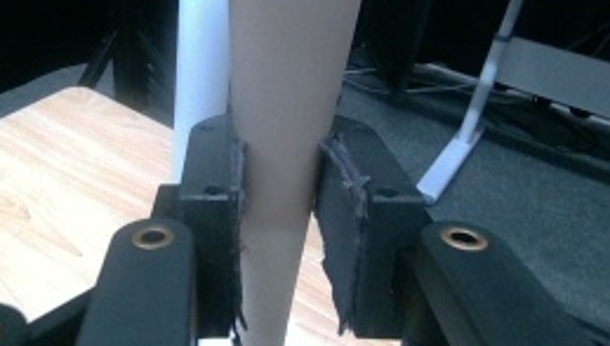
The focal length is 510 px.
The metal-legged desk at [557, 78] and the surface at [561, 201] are 14.4 inches apart.
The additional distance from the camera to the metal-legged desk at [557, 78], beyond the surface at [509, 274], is 59.4 inches.
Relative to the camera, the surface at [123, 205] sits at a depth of 18.7 inches.
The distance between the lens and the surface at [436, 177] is 63.4 inches.
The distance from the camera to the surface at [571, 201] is 65.6 inches.
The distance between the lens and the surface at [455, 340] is 2.5 inches.
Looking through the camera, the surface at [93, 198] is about 18.7 inches away.
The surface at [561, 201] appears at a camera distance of 65.3 inches.
